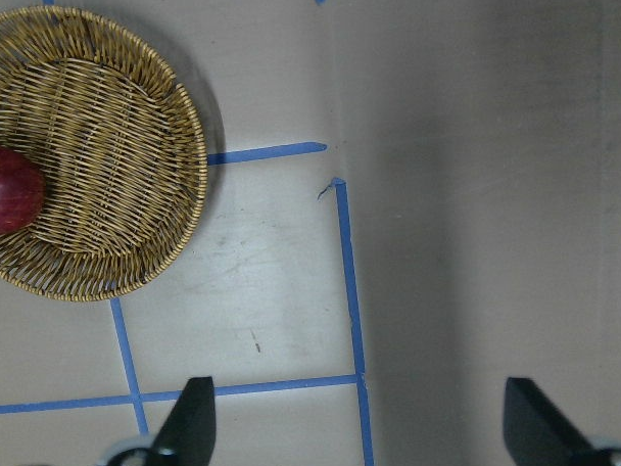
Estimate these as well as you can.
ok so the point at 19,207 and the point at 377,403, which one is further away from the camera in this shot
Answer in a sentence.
I think the point at 377,403.
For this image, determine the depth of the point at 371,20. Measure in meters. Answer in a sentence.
Its depth is about 0.404 m.
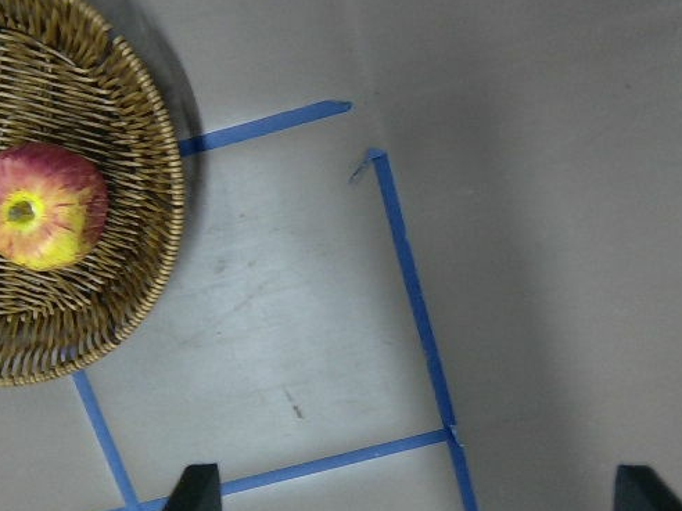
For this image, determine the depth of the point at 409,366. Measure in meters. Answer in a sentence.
Its depth is about 0.438 m.
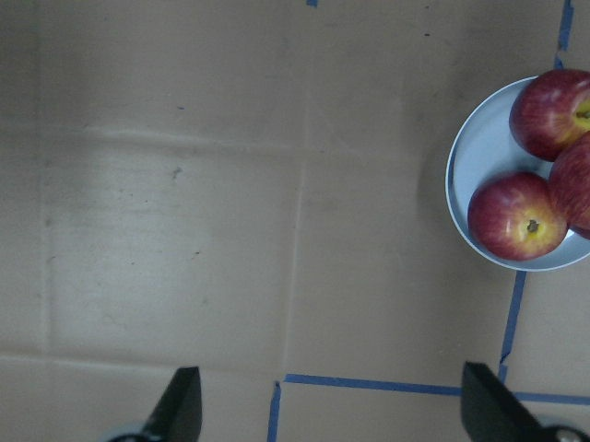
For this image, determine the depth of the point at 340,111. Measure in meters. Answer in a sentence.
Its depth is about 0.402 m.
